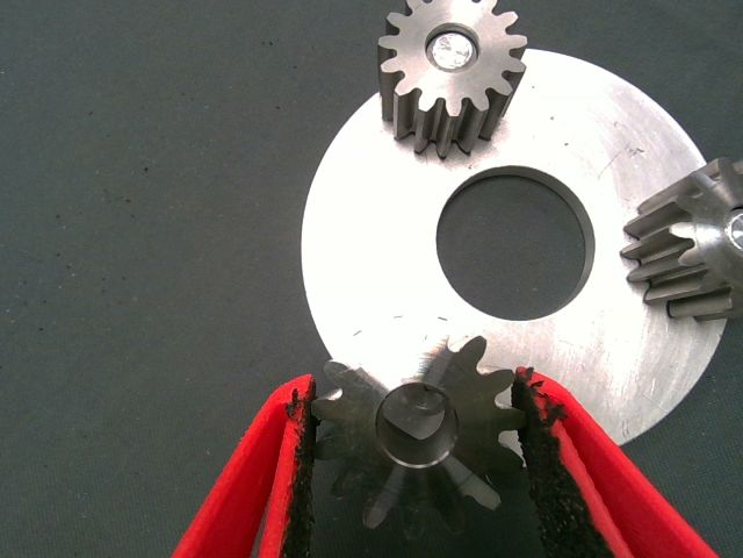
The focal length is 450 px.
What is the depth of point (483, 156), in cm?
14.9
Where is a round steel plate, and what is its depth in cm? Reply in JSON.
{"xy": [578, 130], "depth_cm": 15.0}
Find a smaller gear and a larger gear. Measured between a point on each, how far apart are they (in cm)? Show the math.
Smaller gear: at (687, 229), depth: about 11.6 cm
Larger gear: at (453, 69), depth: about 12.6 cm
Gap in the image plane: about 7.6 cm
Depth gap = 12.6 - 11.6 = 1.0 cm
Total distance = sqrt(gap in the image plane^2 + depth gap^2) = sqrt(7.6^2 + 1.0^2) = 7.7 cm
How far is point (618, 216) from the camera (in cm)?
14.5
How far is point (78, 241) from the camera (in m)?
0.15
